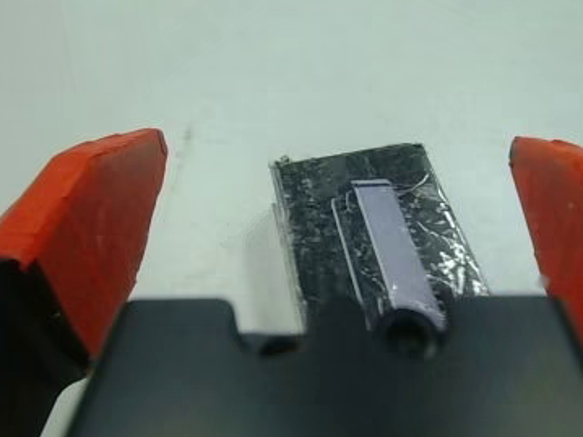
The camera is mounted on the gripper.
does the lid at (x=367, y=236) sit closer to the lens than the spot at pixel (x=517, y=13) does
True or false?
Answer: true
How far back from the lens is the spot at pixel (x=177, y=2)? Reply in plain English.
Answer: The camera sees the spot at pixel (x=177, y=2) at a depth of 25.6 cm.
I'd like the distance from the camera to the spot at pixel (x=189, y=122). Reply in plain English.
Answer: The spot at pixel (x=189, y=122) is at a depth of 21.3 cm.
